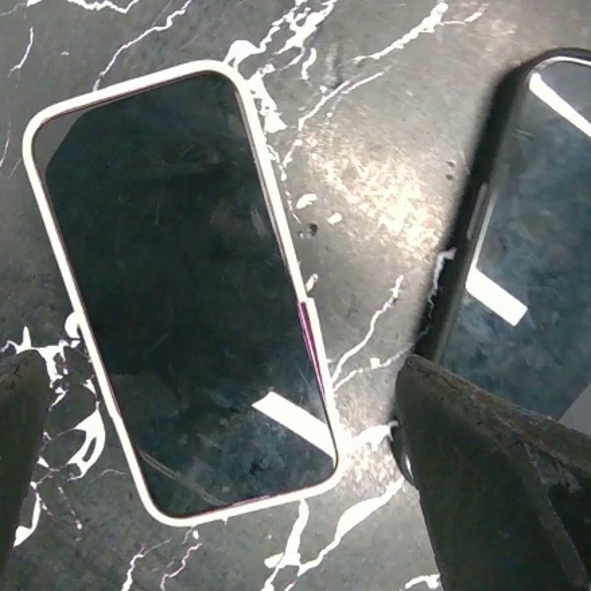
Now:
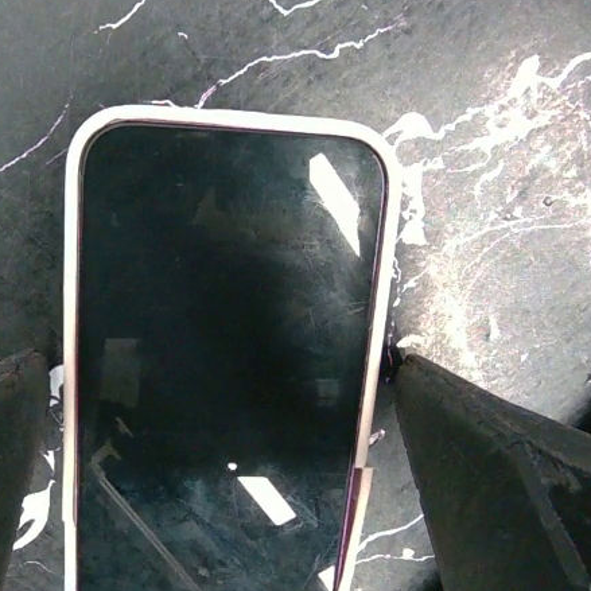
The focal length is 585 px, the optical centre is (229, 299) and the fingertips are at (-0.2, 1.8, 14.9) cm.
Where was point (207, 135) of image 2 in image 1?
[106, 106]
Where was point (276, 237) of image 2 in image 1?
[180, 158]
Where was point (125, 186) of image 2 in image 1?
[66, 163]
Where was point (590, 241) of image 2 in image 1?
[401, 78]
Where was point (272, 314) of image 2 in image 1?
[197, 215]
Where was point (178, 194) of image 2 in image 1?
[103, 155]
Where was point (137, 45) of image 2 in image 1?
[39, 72]
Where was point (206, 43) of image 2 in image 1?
[82, 52]
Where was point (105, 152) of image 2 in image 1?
[44, 145]
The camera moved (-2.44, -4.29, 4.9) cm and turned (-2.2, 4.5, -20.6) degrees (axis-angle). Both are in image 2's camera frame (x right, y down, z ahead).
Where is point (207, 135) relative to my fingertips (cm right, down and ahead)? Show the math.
In image 1: (106, 106)
Lens distortion: small
With the camera's turn undone = (106, 106) rotated by (2.2, -4.5, 20.6) degrees = (139, 38)
Shift in y = 38 - 135 = -97 px
Pixels from centre = 38 - 299 = -261 px
Depth = (focal length * move down - pixels from centre * move ahead) / shift = (585 * (-4.29) - (-261) * 4.9) / (-97) = (-2509.65 - (-1278.9)) / (-97) = -1230.75 / (-97) = 12.7 cm
Right of the camera = (x - centre x) * depth / focal length = (207 - 229) * 12.7 / 585 = -0.5 cm
Down from the camera = (y - centre y) * depth / focal length = (135 - 299) * 12.7 / 585 = -3.6 cm
From the fingertips = (right, down, depth) - fingertips = (-0.5, -3.6, 12.7) - (-0.2, 1.8, 14.9) = (-0.3, -5.4, -2.2) cm
Is that point where the fingertips would close? no
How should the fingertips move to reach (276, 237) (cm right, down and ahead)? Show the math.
In image 1: (180, 158)
Lens distortion: small
With the camera's turn undone = (180, 158) rotated by (2.2, -4.5, 20.6) degrees = (192, 117)
Shift in y = 117 - 237 = -120 px
Pixels from centre = 117 - 299 = -182 px
Depth = (focal length * move down - pixels from centre * move ahead) / shift = (585 * (-4.29) - (-182) * 4.9) / (-120) = (-2509.65 - (-891.8)) / (-120) = -1617.85 / (-120) = 13.5 cm
Right of the camera = (x - centre x) * depth / focal length = (276 - 229) * 13.5 / 585 = 1.1 cm
Down from the camera = (y - centre y) * depth / focal length = (237 - 299) * 13.5 / 585 = -1.4 cm
From the fingertips = (right, down, depth) - fingertips = (1.1, -1.4, 13.5) - (-0.2, 1.8, 14.9) = (1.3, -3.2, -1.4) cm
Is that point where the fingertips would close? no
